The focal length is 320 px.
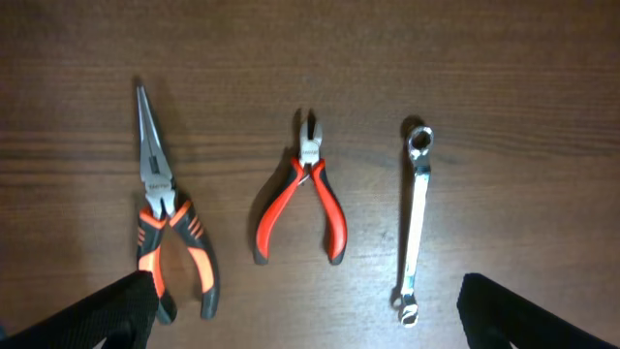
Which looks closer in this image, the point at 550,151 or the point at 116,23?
the point at 116,23

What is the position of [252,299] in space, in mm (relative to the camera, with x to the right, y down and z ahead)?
(-43, 100, 249)

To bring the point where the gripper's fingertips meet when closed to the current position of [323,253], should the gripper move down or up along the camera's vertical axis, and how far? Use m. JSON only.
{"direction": "down", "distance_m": 0.028}

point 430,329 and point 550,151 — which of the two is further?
point 430,329

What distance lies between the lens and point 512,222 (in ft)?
0.86

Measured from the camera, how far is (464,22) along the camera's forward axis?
0.21 metres

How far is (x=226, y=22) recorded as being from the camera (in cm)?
19.0

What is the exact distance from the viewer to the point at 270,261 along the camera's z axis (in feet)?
0.79

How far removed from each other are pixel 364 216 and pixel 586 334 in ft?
0.59

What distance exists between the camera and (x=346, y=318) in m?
0.27

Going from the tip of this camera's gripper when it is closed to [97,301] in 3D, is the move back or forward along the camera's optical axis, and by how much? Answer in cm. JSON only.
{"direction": "back", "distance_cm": 2.3}

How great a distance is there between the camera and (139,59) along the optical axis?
0.622 feet

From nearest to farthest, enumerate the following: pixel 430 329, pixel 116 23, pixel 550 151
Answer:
pixel 116 23 → pixel 550 151 → pixel 430 329

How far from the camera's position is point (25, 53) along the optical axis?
0.18 meters

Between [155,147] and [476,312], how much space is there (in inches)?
7.25

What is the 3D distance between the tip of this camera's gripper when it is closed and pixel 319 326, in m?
0.20

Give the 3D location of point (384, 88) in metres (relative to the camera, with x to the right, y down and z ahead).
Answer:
(0.052, -0.058, 0.214)

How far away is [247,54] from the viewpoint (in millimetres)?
197

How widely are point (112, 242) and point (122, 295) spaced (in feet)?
0.55

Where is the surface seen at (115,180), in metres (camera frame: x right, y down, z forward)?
(-0.127, 0.005, 0.208)

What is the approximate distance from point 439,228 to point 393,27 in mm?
156

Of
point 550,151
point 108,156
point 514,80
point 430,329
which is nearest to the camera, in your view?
point 108,156

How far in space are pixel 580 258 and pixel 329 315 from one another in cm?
23.5

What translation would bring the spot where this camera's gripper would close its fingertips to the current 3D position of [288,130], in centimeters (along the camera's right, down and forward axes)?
(-1.3, -6.4, 11.9)

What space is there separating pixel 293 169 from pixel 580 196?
0.811ft

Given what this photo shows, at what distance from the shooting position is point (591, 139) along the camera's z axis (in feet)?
0.82

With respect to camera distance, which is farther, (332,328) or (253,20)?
(332,328)
